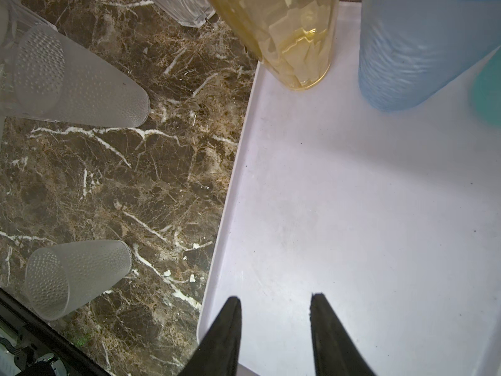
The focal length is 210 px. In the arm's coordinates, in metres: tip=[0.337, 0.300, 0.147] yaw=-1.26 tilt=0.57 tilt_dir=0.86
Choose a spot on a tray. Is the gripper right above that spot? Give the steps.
Tray: pixel (400, 213)
Spot straight below the gripper: (313, 239)
Offset right in the picture ~ 0.080 m
Offset up in the picture ~ 0.028 m
Picture right, in the arm's axes = (cos(yaw), sin(yaw)) = (cos(-1.26), sin(-1.26)) = (0.306, -0.952)
Picture up, in the arm's axes = (-sin(yaw), cos(yaw)) = (0.952, 0.306)
Move = offset right * picture right + offset up * picture up = 0.080 * (0.306, -0.952) + 0.028 * (0.952, 0.306) = (0.051, -0.068) m
Target = tip + move = (0.337, 0.300) + (0.051, -0.068) = (0.388, 0.232) m
Distance to move = sqrt(0.051**2 + (-0.068)**2) = 0.085 m
Lined up (within 0.02 m)? 0.085 >= 0.02, so no
